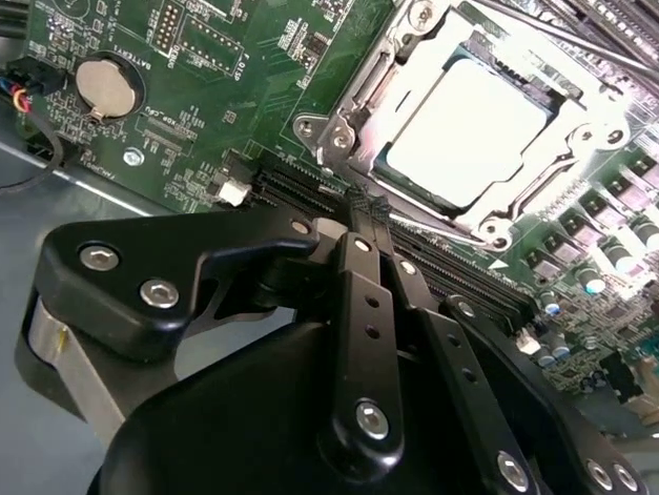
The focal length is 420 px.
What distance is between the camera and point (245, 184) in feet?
0.483

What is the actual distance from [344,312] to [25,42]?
0.146m

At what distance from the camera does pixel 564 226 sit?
16.9 cm

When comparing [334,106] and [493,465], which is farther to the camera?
[334,106]

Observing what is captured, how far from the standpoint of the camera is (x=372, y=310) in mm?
89

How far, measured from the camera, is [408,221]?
0.171 m

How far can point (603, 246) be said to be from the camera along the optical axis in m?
0.174

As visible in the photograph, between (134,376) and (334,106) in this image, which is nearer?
(134,376)

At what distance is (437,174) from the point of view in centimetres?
15.0

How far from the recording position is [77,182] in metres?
0.163

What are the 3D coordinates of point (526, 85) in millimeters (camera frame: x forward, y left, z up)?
(134, -64, 52)

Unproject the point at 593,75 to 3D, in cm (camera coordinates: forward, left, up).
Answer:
(13.3, -8.5, 5.6)

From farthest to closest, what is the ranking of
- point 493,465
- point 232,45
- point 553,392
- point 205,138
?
point 205,138
point 232,45
point 553,392
point 493,465

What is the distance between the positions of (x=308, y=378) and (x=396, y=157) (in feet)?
0.314

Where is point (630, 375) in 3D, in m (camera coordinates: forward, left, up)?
(0.202, -0.146, -0.062)

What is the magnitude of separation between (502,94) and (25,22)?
0.166 m

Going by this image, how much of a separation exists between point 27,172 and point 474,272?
185 millimetres

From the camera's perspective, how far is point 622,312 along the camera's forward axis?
0.196m

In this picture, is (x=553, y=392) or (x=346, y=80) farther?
(x=346, y=80)

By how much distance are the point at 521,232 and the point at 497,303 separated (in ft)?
0.126

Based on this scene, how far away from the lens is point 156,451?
5.2 cm

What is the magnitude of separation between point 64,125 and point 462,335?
16.0 cm

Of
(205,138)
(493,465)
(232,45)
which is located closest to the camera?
(493,465)
